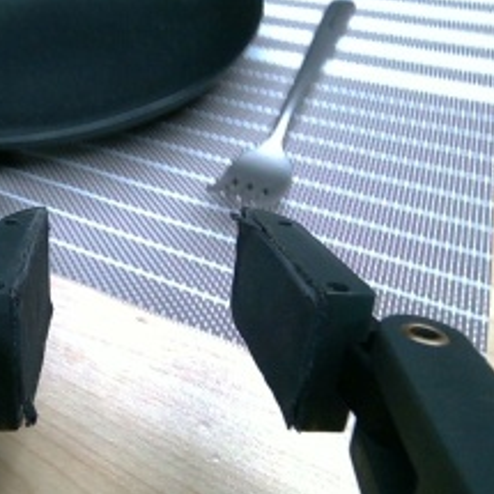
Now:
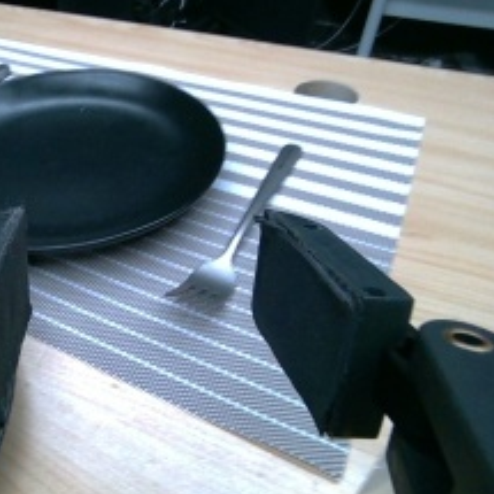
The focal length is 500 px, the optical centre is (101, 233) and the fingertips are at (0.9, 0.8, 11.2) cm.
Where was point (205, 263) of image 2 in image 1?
[246, 150]
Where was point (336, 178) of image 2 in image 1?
[406, 36]
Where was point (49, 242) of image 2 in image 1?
[32, 130]
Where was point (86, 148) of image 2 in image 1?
[74, 18]
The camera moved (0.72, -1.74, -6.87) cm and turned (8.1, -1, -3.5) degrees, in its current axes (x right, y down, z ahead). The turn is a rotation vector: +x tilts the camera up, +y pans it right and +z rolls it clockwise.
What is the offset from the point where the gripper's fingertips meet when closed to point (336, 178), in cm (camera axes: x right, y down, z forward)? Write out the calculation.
Same point in image 1: (406, 36)
Lens distortion: small
Corrected for the turn = (406, 36) rotated by (-8.1, 1, 3.5) degrees = (414, 130)
Disparity in x = 414 - 336 = 78 px
Pixels from centre = 414 - 101 = 313 px
Depth = (focal length * move right - pixels from centre * move ahead) / disparity = (500 * 0.72 - 313 * (-6.87)) / 78 = (360 - (-2150.31)) / 78 = 2510.31 / 78 = 32.2 cm
Right of the camera = (x - centre x) * depth / focal length = (336 - 101) * 32.2 / 500 = 15.1 cm
Down from the camera = (y - centre y) * depth / focal length = (178 - 233) * 32.2 / 500 = -3.5 cm
From the fingertips = (right, down, depth) - fingertips = (15.1, -3.5, 32.2) - (0.9, 0.8, 11.2) = (14.2, -4.3, 21.0) cm
Between the fingers? no
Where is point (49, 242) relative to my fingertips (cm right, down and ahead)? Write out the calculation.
Same point in image 1: (32, 130)
Lens distortion: small
Corrected for the turn = (32, 130) rotated by (-8.1, 1, 3.5) degrees = (46, 199)
Disparity in y = 199 - 242 = -43 px
Pixels from centre = 199 - 233 = -34 px
Depth = (focal length * move down - pixels from centre * move ahead) / disparity = (500 * (-1.74) - (-34) * (-6.87)) / (-43) = (-870 - 233.58) / (-43) = -1103.58 / (-43) = 25.7 cm
Right of the camera = (x - centre x) * depth / focal length = (49 - 101) * 25.7 / 500 = -2.7 cm
Down from the camera = (y - centre y) * depth / focal length = (242 - 233) * 25.7 / 500 = 0.5 cm
From the fingertips = (right, down, depth) - fingertips = (-2.7, 0.5, 25.7) - (0.9, 0.8, 11.2) = (-3.6, -0.3, 14.5) cm
Between the fingers? no
